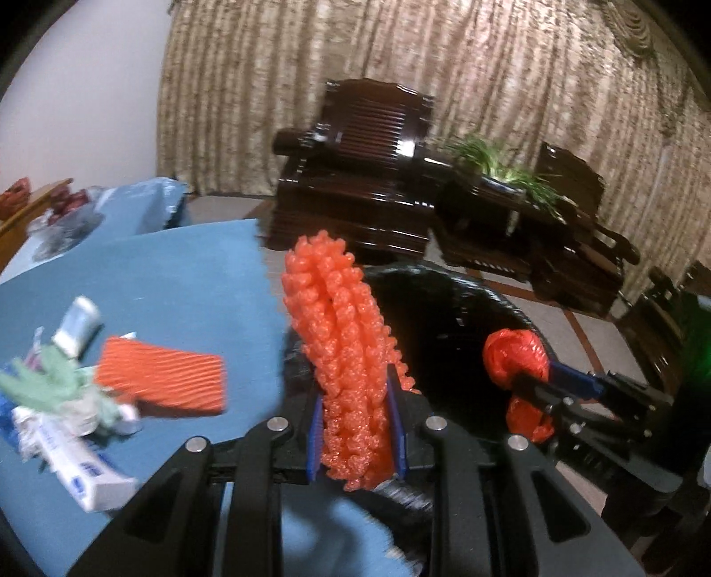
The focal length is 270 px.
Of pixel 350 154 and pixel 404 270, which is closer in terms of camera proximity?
pixel 404 270

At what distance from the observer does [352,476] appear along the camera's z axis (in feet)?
0.297

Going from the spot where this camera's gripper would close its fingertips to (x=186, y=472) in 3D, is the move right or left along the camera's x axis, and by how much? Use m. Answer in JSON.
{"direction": "left", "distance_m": 0.044}

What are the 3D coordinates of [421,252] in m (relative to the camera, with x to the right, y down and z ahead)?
(0.320, -0.241, 1.291)

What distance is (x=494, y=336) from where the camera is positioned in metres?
0.184

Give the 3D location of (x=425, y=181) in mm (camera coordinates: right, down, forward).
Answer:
(325, -561, 1152)

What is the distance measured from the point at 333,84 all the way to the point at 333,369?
1876 mm

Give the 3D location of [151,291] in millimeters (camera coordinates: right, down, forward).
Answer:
(-298, -15, 315)

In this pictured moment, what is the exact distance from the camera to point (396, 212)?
3.953 feet

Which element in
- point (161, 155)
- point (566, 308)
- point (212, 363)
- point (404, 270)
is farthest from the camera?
point (161, 155)

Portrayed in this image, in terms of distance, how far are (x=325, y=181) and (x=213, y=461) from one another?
1422mm

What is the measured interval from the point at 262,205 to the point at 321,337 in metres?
2.020

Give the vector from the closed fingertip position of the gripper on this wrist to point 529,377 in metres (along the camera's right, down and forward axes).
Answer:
(0.116, 0.015, 0.019)

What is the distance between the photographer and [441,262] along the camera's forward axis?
1.533m

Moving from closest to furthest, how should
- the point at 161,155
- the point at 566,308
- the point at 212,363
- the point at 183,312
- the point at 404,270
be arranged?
1. the point at 212,363
2. the point at 183,312
3. the point at 404,270
4. the point at 566,308
5. the point at 161,155

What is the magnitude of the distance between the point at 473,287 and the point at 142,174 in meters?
2.597

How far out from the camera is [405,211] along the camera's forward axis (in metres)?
1.198

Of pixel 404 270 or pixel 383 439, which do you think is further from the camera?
pixel 404 270

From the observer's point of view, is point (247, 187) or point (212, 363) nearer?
point (212, 363)

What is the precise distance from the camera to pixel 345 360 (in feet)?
0.338

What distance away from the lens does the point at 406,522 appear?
154 millimetres

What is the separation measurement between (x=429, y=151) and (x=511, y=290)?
929mm

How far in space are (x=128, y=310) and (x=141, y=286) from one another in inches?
2.06

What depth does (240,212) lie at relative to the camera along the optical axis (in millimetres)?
1728

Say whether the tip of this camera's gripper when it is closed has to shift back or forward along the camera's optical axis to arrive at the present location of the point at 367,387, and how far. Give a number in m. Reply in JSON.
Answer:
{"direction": "back", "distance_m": 0.028}

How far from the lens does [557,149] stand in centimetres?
135.7

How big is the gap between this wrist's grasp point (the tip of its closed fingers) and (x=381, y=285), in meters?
0.257
